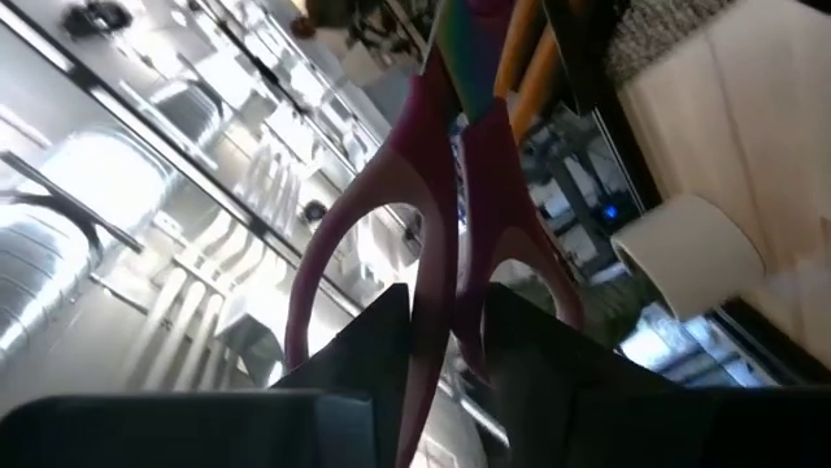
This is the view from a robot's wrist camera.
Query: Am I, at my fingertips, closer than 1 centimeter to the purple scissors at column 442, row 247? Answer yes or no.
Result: No.
